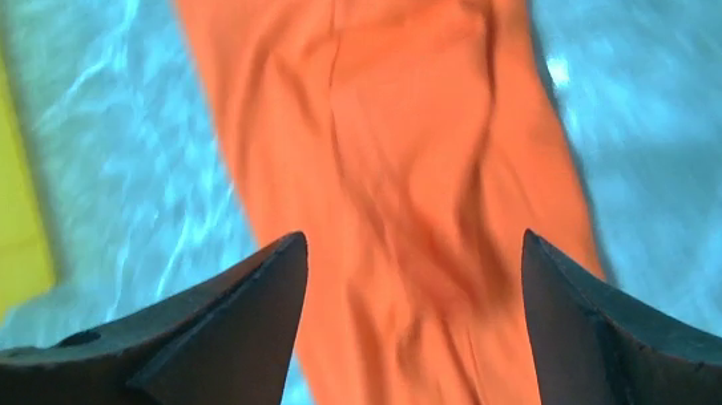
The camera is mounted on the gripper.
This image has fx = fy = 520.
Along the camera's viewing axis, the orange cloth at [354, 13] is 11 inches out.
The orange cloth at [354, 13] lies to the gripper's left.
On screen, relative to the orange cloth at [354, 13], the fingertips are lower.
